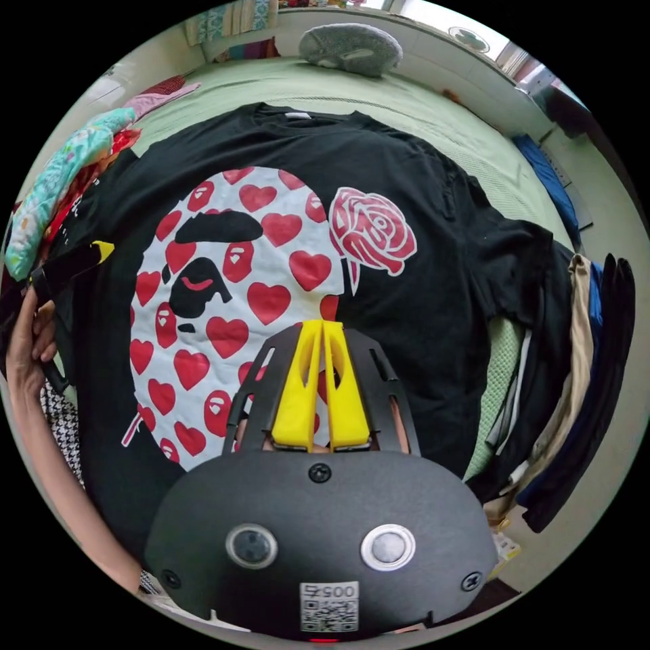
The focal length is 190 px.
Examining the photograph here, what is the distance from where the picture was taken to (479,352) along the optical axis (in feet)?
0.588

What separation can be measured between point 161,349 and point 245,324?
10.2cm

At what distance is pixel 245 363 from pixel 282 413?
0.111 meters

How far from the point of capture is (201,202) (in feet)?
0.529

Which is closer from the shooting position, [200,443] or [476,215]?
[200,443]

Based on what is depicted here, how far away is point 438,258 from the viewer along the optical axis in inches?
7.33

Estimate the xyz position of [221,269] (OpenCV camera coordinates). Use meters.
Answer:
(-0.103, -0.057, 0.163)

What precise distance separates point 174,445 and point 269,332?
177 millimetres

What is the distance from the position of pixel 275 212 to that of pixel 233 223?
4.5 cm

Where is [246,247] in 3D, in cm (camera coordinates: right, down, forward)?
(-7.9, -7.9, 16.7)

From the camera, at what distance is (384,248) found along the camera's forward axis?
185mm

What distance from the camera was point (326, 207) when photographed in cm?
18.1

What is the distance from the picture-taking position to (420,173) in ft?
0.647

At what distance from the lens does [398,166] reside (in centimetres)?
19.5

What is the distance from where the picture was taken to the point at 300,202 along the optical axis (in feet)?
0.586

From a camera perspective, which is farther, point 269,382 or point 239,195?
point 239,195

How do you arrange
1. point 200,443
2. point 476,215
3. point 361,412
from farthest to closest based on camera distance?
point 476,215 → point 200,443 → point 361,412

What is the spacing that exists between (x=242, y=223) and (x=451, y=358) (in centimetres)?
26.3

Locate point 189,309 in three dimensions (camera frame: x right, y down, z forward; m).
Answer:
(-0.135, -0.018, 0.156)

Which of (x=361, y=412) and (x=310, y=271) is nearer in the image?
(x=361, y=412)

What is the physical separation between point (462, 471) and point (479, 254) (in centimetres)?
28.6

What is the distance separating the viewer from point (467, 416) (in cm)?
17.5

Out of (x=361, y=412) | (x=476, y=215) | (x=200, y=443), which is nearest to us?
(x=361, y=412)
